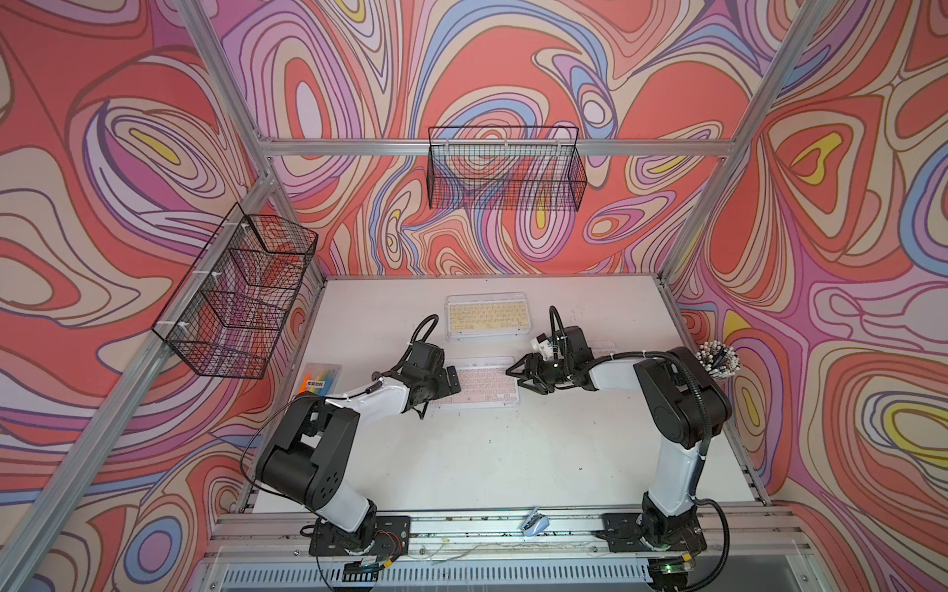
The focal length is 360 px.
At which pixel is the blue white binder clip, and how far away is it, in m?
(535, 523), 0.749 m
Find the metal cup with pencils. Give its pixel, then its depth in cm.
(719, 358), 84.4 cm
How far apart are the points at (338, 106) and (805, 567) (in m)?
1.402
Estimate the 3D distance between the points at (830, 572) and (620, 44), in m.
1.142
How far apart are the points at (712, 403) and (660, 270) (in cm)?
82.4
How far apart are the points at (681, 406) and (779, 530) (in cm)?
53.2
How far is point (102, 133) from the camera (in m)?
0.545
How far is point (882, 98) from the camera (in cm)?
59.1
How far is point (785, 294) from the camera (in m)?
0.776
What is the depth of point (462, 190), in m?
1.029
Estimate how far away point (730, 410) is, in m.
0.532
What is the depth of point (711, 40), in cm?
76.2
